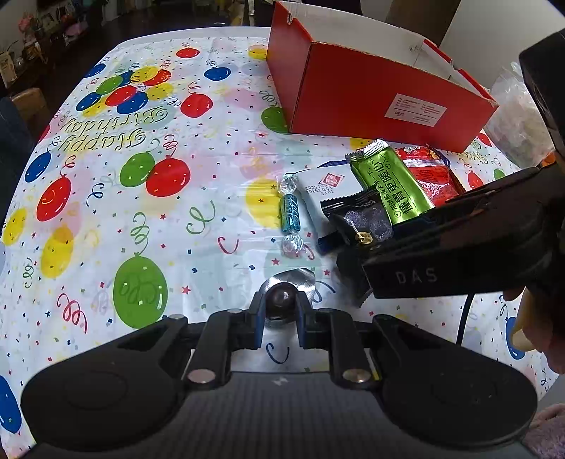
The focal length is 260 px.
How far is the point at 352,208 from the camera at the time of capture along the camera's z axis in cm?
18.9

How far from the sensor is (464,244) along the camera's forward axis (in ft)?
0.246

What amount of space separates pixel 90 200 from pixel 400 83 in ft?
1.049

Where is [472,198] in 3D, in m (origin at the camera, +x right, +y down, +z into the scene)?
(0.124, -0.024, 0.136)

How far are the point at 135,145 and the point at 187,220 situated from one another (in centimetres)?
11.6

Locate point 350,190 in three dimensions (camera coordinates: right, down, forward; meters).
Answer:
(0.061, -0.039, 0.222)

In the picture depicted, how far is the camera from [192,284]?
0.585 feet

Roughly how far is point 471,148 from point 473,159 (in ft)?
0.123

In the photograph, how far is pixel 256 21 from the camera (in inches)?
55.09

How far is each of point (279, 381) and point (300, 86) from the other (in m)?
0.240

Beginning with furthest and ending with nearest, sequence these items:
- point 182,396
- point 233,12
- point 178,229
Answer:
point 233,12 → point 178,229 → point 182,396

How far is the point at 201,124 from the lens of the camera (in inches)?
10.24

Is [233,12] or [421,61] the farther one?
[233,12]

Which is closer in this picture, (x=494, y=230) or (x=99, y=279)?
(x=494, y=230)

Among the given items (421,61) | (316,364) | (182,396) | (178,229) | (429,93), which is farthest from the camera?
(421,61)

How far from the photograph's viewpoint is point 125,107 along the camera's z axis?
265 mm

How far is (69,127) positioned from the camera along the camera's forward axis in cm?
24.0

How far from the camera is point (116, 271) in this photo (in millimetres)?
171

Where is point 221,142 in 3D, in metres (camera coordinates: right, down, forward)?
(-0.058, -0.093, 0.249)

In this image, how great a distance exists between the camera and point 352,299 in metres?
0.190

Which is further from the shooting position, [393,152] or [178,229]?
[393,152]

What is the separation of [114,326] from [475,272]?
0.208m

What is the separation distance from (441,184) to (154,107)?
33.5cm
